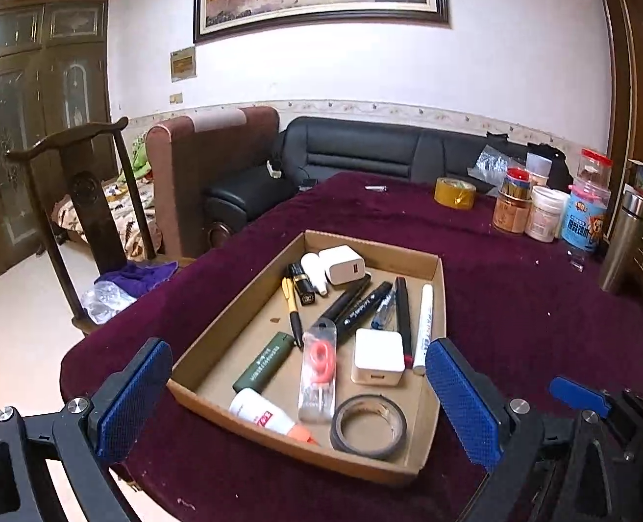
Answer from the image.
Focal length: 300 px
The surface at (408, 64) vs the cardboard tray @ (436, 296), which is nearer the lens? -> cardboard tray @ (436, 296)
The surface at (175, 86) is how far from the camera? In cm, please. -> 201
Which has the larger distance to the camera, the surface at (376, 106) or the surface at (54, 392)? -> surface at (376, 106)
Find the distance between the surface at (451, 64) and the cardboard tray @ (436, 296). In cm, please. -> 170
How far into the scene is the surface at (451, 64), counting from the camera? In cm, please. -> 137
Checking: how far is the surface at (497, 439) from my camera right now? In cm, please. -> 6
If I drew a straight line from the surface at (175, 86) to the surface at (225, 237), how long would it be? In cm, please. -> 163
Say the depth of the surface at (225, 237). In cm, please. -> 148
